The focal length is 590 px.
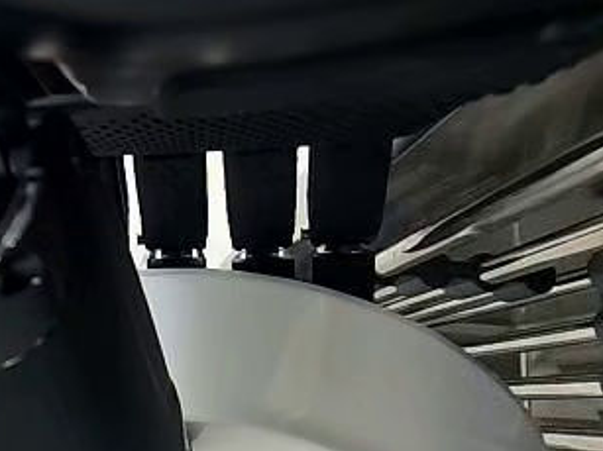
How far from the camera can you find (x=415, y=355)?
124 millimetres

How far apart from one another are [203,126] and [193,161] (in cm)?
6.4

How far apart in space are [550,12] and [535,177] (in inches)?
5.24

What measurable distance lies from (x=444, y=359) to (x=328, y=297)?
1.06 inches

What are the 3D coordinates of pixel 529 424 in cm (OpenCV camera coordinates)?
(4.8, 4.3, 13.5)

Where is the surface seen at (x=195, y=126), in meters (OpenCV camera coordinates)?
(-0.014, -0.013, 0.077)

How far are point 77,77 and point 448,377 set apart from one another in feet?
0.33

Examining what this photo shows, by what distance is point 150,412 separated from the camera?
0.06m

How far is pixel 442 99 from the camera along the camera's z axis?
0.07 meters

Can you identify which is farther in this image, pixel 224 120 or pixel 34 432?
pixel 224 120

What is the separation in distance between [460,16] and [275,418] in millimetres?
78

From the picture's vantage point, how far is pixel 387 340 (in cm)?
12.3

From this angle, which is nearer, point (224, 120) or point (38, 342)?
point (38, 342)

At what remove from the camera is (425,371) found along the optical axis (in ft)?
0.41

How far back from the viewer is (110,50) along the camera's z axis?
5.1cm

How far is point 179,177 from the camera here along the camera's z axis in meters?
0.14

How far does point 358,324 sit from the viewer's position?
0.12m

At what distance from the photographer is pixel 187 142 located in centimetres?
8.2

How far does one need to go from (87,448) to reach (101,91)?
0.120 ft

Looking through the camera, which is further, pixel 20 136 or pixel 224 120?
pixel 224 120

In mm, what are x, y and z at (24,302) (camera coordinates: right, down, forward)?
(-25, 7, 49)
